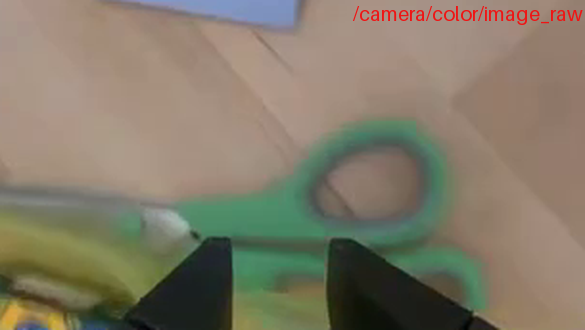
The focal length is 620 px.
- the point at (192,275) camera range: 8.7cm
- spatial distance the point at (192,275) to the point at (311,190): 12.4cm
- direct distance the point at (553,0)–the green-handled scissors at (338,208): 9.3cm
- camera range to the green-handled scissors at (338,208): 20.8cm
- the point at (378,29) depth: 20.9cm
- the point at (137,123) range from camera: 22.1cm
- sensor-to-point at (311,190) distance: 20.9cm
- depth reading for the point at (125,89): 22.2cm
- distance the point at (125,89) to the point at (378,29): 9.1cm
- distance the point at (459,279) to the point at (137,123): 12.1cm
